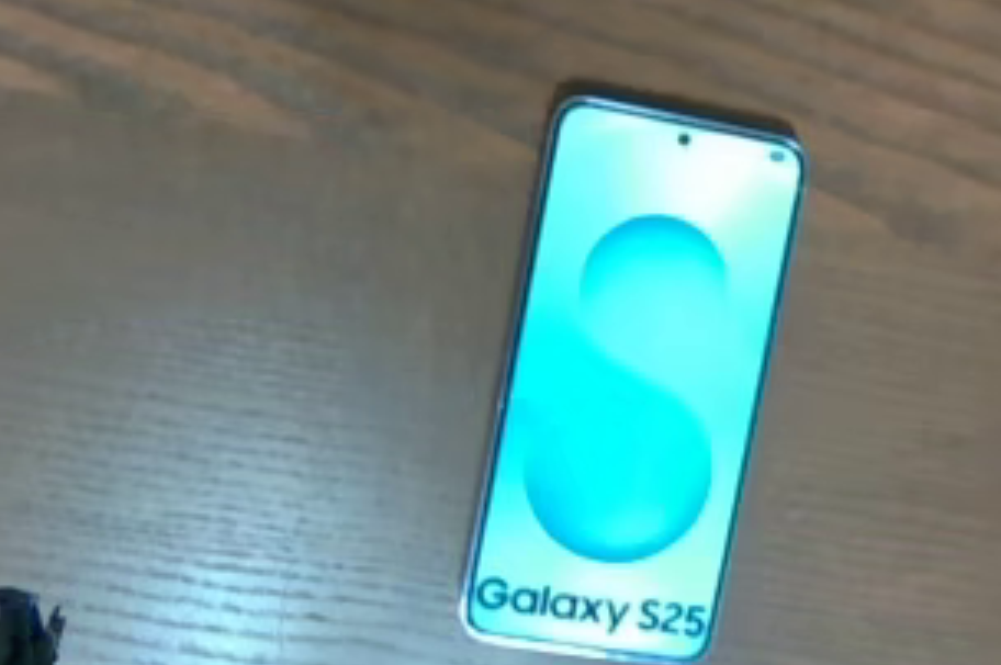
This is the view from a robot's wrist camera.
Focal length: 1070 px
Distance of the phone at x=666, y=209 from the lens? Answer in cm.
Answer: I'd estimate 28.3 centimetres.
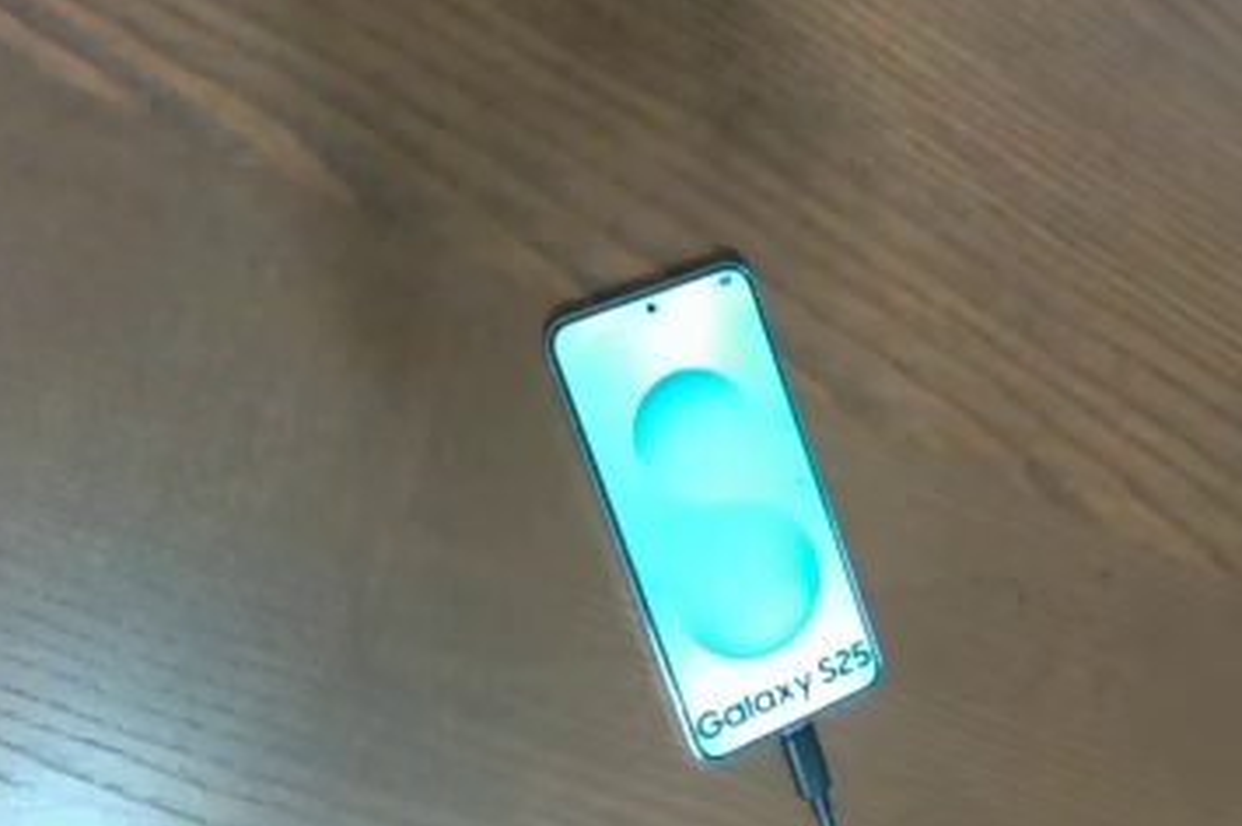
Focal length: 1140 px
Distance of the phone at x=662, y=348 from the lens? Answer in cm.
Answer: I'd estimate 34.8 centimetres.
